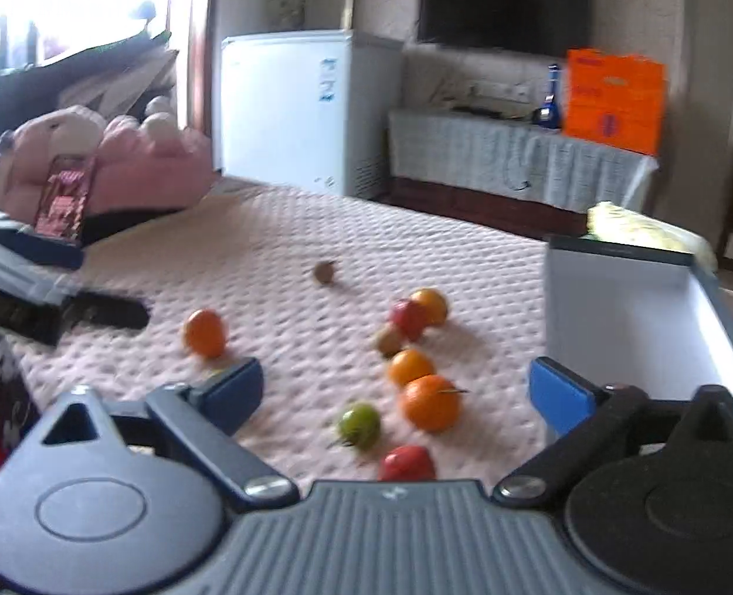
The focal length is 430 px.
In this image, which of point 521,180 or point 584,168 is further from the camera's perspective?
point 521,180

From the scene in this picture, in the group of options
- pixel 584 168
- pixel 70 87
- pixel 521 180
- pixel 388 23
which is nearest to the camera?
pixel 70 87

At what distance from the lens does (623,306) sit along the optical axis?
384 mm

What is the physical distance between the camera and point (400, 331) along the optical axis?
1.180 ft

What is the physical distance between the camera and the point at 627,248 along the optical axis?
387 millimetres

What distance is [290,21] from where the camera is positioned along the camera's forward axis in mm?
2296

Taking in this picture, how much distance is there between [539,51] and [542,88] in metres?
0.194

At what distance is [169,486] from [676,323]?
17.94 inches

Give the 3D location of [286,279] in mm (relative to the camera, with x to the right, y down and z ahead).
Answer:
(-88, -19, 473)

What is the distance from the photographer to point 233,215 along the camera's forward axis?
64.6cm

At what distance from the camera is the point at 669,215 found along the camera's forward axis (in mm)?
1723

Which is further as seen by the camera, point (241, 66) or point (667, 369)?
point (241, 66)

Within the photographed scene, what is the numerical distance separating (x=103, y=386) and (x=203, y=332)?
9.6 centimetres

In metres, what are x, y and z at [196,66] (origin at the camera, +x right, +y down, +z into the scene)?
(-1.002, -1.285, 2.097)

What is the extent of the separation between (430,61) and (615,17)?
40.69 inches

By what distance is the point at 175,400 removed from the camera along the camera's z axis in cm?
8.3

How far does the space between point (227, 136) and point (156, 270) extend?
1986mm

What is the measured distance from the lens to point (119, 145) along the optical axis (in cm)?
54.9

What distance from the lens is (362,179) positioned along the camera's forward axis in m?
2.089

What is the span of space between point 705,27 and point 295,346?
7.343 feet

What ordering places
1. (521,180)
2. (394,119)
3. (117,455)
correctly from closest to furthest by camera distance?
(117,455) → (521,180) → (394,119)

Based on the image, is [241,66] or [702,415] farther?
[241,66]

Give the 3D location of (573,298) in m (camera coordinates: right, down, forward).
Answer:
(0.203, 0.004, 0.395)
